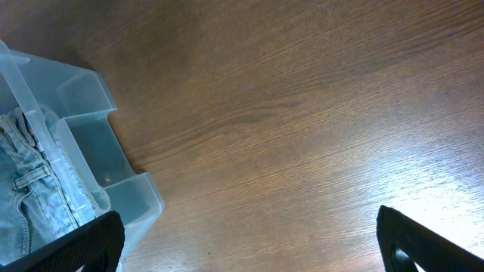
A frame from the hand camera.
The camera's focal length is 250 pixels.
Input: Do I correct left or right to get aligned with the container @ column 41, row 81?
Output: Left
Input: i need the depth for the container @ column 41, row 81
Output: 30.0 centimetres
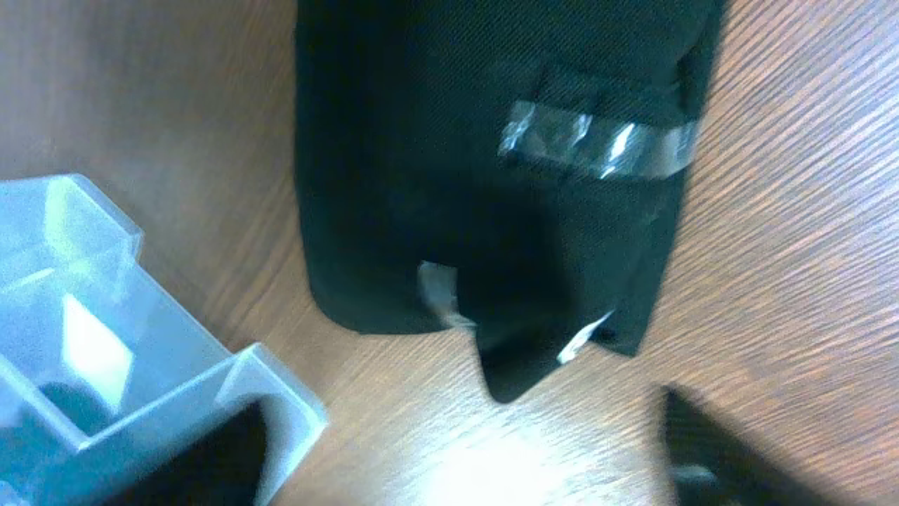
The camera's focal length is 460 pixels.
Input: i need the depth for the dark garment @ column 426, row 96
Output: 16.6 centimetres
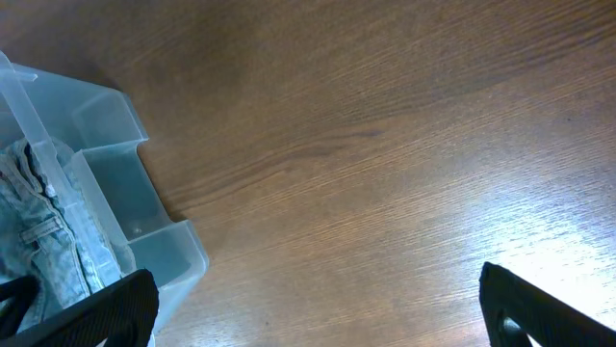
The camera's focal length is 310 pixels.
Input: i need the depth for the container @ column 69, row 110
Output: 35.4 centimetres
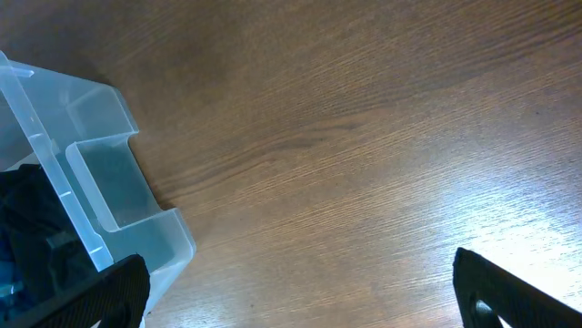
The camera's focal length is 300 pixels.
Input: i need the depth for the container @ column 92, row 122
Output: 36.5 centimetres
